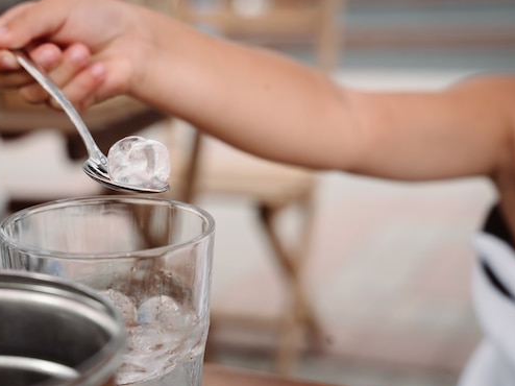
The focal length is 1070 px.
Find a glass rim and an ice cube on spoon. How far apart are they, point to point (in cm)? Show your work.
Glass rim: pixel (103, 199), depth ≈ 41.7 cm
Ice cube on spoon: pixel (139, 163), depth ≈ 42.8 cm
Offset across the image ≈ 2.0 cm
Depth offset = 42.8 - 41.7 = 1.1 cm
Straight-line distance = √(offset across the image² + depth offset²) = √(2.0² + 1.1²) = 2.3 cm
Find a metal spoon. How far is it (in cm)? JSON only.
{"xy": [91, 145], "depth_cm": 47.5}
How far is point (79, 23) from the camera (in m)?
0.530
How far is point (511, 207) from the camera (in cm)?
70.8
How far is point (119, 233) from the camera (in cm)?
42.2
